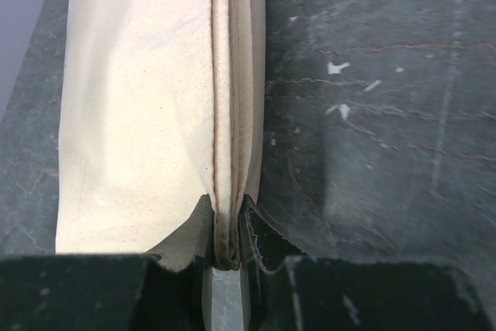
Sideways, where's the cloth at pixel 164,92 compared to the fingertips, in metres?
0.034 m to the left
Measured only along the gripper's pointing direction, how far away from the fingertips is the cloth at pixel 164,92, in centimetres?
5.0 cm
